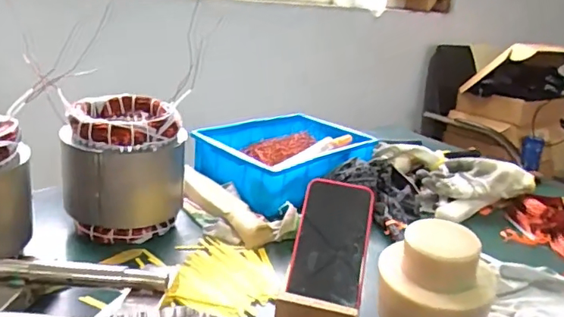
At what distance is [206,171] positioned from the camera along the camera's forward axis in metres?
0.850

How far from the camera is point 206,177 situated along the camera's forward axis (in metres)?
0.829

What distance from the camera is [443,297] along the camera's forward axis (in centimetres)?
49.2

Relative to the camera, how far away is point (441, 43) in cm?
192.3

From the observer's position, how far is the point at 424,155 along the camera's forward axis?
3.205 feet

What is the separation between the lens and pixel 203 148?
2.743 feet

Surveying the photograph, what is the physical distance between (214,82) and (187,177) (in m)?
0.851

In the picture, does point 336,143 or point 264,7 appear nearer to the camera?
point 336,143

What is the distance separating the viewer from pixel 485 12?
1.923 metres

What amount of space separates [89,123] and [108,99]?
10.2cm

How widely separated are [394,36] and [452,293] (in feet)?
4.728

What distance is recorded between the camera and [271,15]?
1.558m

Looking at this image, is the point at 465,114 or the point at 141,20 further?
the point at 465,114

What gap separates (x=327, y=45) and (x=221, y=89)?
37.0cm

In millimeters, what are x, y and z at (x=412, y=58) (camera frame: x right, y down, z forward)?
(472, -362, 1900)

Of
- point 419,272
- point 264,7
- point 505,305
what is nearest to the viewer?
point 419,272

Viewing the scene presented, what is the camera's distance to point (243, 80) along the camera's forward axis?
66.11 inches

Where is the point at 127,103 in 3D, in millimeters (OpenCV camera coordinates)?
(-217, -77, 735)

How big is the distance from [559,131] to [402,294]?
5.430 ft

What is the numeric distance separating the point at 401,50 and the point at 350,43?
229mm

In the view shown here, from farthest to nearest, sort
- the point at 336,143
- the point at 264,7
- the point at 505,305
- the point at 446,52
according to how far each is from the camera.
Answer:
the point at 446,52 > the point at 264,7 > the point at 336,143 > the point at 505,305

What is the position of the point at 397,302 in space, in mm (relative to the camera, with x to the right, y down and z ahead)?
(111, 138, 500)

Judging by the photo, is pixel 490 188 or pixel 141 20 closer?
pixel 490 188
